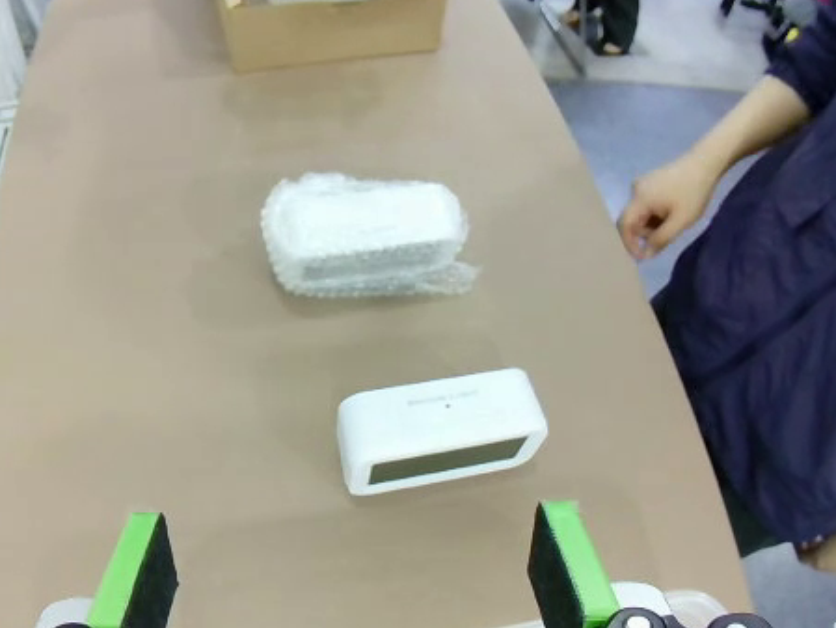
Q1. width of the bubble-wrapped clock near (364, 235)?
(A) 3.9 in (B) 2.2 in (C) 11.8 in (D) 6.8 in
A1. (A)

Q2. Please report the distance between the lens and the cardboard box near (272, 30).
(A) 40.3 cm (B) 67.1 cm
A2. (B)

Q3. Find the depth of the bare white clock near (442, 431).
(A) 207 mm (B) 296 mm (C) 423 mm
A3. (C)

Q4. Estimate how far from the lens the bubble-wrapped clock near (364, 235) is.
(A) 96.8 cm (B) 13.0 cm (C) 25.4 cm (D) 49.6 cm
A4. (D)

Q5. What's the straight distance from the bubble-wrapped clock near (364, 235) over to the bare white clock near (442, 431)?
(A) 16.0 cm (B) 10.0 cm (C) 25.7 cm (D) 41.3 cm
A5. (A)

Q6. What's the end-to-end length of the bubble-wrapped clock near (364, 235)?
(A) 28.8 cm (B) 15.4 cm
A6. (B)

